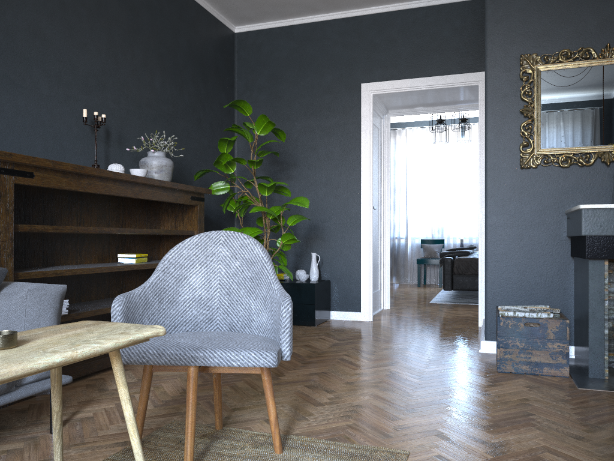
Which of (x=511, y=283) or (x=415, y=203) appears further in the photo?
(x=415, y=203)

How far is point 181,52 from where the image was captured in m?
4.63

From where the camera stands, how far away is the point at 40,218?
10.2 ft

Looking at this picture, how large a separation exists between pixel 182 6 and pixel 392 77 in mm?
1998

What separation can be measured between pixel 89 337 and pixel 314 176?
13.8ft

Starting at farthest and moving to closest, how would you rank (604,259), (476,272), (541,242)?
(476,272) → (541,242) → (604,259)

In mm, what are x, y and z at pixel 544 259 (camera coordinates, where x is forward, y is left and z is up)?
(3564, -1593, -138)

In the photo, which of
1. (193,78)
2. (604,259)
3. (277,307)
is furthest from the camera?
(193,78)

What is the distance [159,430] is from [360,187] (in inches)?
135

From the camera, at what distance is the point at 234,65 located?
557cm

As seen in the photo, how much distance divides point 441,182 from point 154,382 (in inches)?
289

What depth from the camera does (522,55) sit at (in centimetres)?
358

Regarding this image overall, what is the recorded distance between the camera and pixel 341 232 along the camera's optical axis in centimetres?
520

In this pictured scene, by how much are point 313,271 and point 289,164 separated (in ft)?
3.76

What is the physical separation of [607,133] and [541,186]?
0.51m

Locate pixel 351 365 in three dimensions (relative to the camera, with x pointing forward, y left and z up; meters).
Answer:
(3.29, -0.27, -0.78)

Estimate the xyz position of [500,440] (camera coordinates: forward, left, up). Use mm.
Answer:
(2053, -747, -776)

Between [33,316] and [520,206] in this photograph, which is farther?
[520,206]

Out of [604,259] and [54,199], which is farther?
[54,199]

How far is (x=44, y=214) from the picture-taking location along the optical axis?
3145mm

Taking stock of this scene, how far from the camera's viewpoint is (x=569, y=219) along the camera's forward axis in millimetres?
3410

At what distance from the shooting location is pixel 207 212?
5035mm

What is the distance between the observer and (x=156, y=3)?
4.27 m
